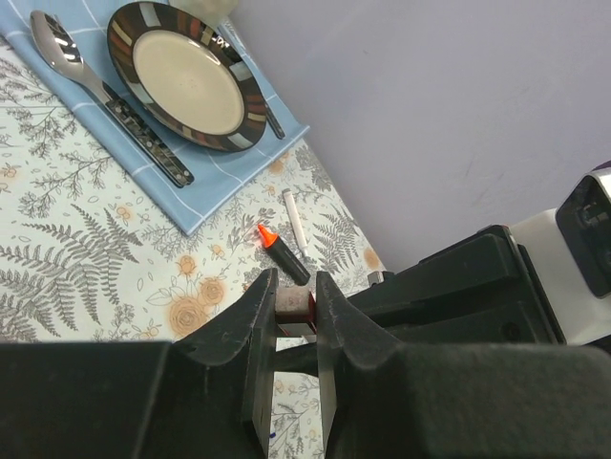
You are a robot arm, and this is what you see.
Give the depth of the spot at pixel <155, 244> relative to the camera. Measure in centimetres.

37.5 cm.

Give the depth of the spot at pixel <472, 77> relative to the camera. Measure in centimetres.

52.8 cm.

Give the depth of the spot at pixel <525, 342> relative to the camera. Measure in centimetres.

13.9 cm.

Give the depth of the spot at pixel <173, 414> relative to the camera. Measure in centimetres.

3.6 cm.

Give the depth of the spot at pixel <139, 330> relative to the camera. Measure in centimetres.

33.2 cm.

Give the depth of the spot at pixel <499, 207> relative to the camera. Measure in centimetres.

58.0 cm.

